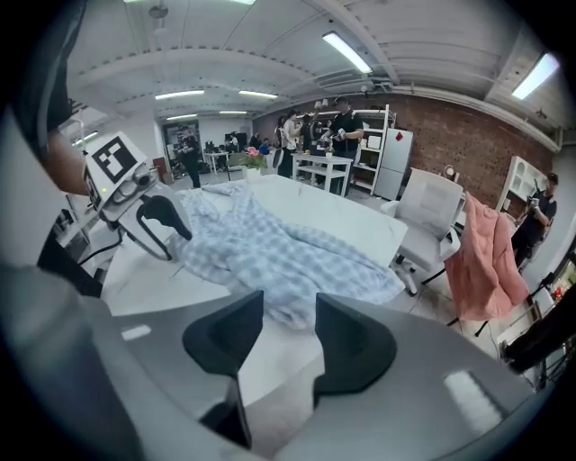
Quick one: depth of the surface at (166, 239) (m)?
0.23 metres
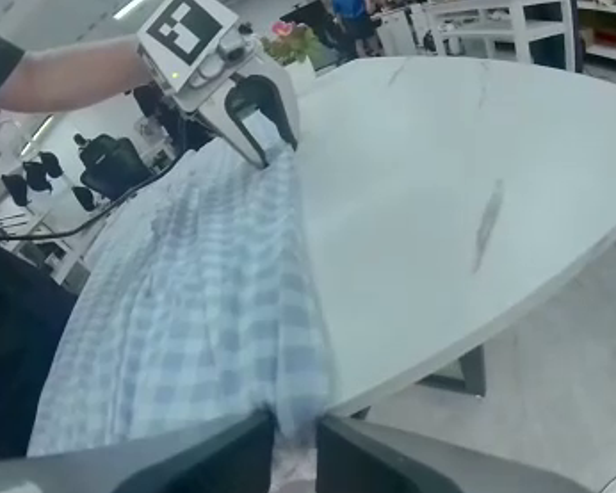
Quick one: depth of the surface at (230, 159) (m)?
0.42 metres
